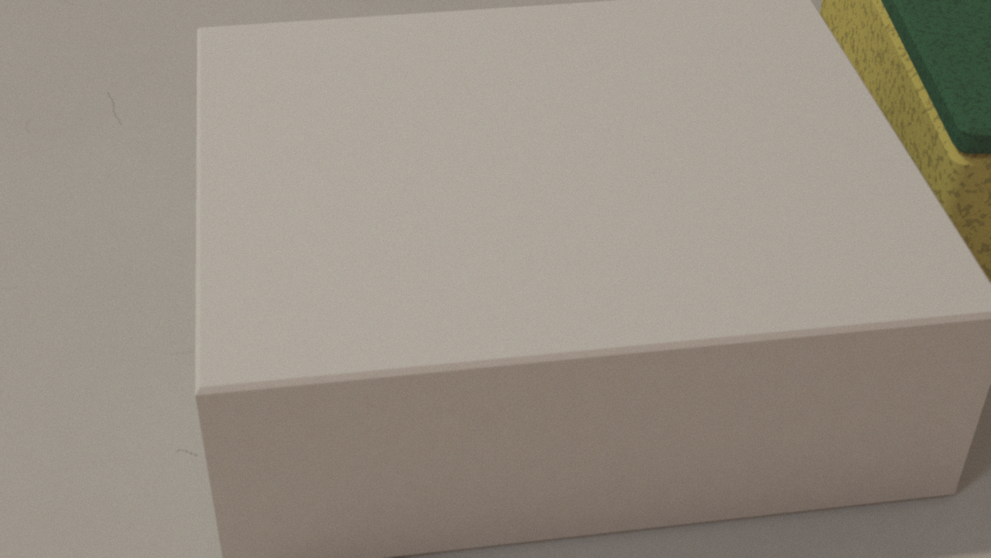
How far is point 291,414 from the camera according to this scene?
0.709ft

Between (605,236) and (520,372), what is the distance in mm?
33

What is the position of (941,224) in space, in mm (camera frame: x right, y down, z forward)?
(74, -9, 243)

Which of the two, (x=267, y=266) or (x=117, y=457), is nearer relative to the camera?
(x=267, y=266)

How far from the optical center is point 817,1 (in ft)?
1.263

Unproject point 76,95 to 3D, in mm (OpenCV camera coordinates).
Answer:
(-100, -43, 346)

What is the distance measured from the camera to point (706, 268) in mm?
233

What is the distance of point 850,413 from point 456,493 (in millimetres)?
65

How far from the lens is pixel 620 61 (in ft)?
0.919

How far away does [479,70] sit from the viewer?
10.90 inches

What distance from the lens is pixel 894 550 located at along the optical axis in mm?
244

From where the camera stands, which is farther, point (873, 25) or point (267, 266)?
point (873, 25)

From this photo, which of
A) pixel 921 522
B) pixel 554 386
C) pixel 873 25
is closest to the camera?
pixel 554 386

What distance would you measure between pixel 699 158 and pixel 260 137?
78mm

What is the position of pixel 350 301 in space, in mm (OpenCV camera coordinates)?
(-22, 3, 226)

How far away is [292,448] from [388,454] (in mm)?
15

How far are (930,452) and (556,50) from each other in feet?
0.338

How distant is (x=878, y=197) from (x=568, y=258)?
2.21 inches

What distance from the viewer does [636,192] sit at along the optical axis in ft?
0.814

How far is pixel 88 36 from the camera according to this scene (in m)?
0.366

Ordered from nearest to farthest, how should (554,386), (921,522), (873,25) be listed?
(554,386) → (921,522) → (873,25)

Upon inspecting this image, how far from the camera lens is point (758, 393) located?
0.229 metres
